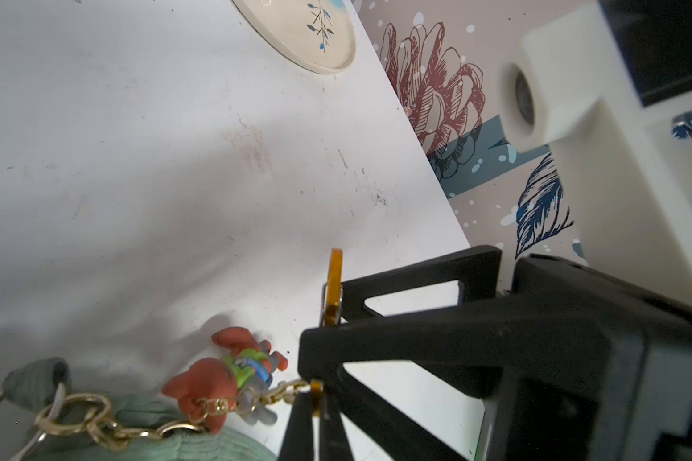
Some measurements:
### How distant is the charm from the gripper fingertips?
A. 26.8 cm
B. 5.9 cm
C. 9.7 cm
D. 16.1 cm
B. 5.9 cm

